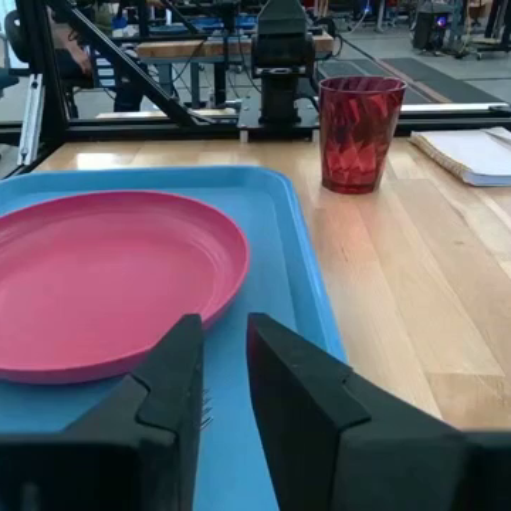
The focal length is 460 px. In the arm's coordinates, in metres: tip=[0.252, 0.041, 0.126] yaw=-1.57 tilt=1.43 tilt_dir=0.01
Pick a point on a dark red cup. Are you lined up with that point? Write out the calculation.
Dark red cup: pixel (359, 131)
Where the gripper would land, going straight down: below the picture
Offset right in the picture ≈ 0.159 m
Offset up in the picture ≈ 0.396 m
Picture right, in the arm's axes = (cos(yaw), sin(yaw)) = (cos(-1.57), sin(-1.57)) = (0.001, -1.000)
Picture up, in the arm's axes = (-sin(yaw), cos(yaw)) = (1.000, 0.001)
Move = offset right × picture right + offset up × picture up = 0.159 × (0.001, -1.000) + 0.396 × (1.000, 0.001) = (0.396, -0.159) m
New position = tip + move = (0.252, 0.041) + (0.396, -0.159) = (0.648, -0.118) m
Length of the move = √(0.396² + (-0.159)²) = 0.427 m
Lined up (within 0.02 m)? 0.427 ≥ 0.02, so no
